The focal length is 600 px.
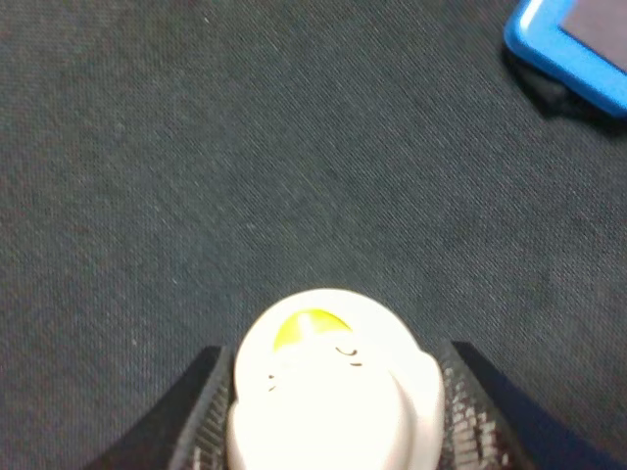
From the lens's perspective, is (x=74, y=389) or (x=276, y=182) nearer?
(x=276, y=182)

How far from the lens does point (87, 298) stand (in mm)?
261

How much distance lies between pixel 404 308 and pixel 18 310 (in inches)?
6.64

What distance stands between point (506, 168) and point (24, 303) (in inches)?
8.34

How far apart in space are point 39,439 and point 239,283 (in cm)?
11.8

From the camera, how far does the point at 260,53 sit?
0.790 ft

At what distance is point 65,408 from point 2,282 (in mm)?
62

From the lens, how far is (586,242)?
0.772 feet

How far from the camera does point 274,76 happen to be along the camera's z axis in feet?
0.792

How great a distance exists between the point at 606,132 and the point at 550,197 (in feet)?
0.104

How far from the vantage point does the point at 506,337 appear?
24.3 centimetres

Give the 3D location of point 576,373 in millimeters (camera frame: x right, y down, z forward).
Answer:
(105, 55, 241)

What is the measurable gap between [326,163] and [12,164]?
0.135 meters

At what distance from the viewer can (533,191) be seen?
0.772 feet

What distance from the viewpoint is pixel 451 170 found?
238 millimetres

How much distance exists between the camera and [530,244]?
0.780ft

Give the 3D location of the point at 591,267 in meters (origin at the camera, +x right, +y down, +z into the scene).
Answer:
(0.108, 0.012, 0.236)

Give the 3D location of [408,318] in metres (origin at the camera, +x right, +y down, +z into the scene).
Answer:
(0.038, 0.034, 0.246)

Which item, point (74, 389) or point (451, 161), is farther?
point (74, 389)

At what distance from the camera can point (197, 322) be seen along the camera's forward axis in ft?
0.839

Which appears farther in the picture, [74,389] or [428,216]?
[74,389]
